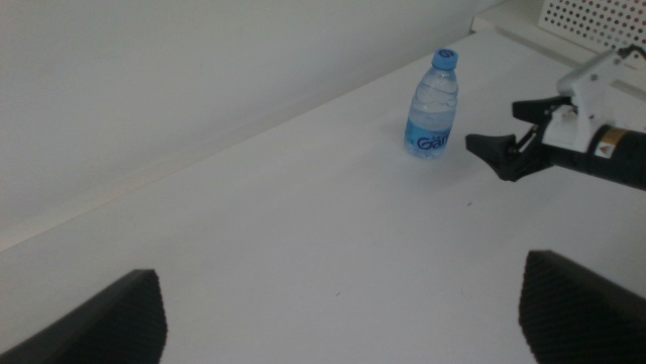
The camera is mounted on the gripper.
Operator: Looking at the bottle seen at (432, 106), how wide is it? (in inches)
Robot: 2.4in
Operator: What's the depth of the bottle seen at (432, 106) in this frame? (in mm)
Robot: 626mm
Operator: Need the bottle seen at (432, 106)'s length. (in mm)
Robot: 154mm
